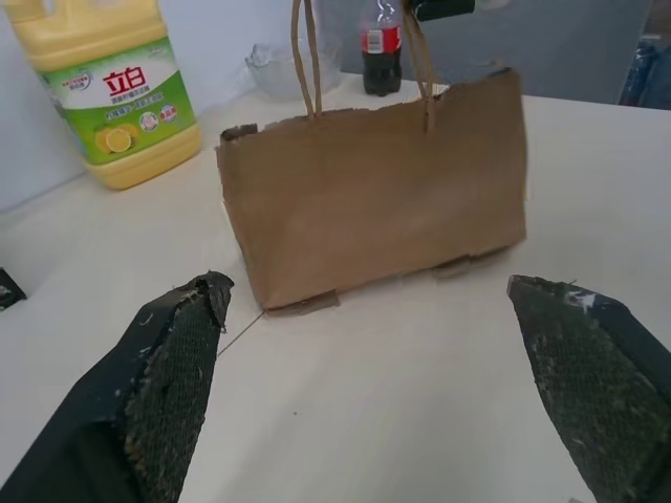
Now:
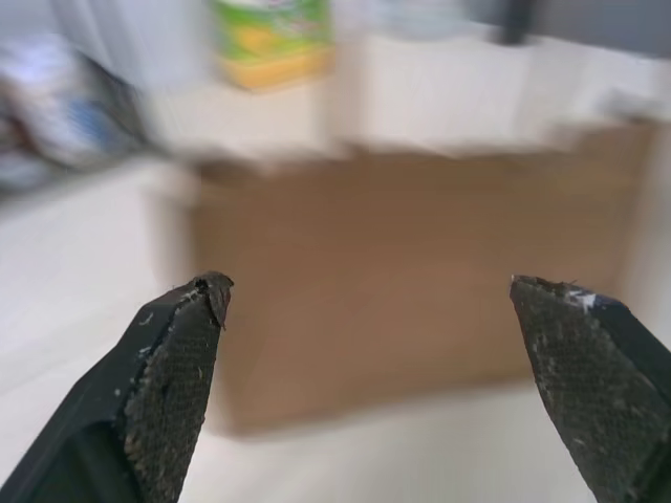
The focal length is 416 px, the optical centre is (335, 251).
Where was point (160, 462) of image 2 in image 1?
on the gripper
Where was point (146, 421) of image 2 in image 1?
on the gripper
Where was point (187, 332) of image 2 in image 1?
on the gripper
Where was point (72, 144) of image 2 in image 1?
out of view
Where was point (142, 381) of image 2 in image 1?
on the gripper
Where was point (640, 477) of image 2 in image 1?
on the gripper
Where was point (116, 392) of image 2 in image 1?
on the gripper
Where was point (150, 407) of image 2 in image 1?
on the gripper
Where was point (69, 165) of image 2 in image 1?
out of view
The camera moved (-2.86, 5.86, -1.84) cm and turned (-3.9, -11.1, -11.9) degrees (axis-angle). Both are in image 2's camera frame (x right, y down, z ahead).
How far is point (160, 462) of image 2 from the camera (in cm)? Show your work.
In image 1: it moves with the camera, so can't triangulate
Depth by eye ≈ 6.5 cm
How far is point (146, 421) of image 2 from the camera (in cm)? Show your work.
In image 1: it moves with the camera, so can't triangulate
Depth by eye ≈ 6.1 cm
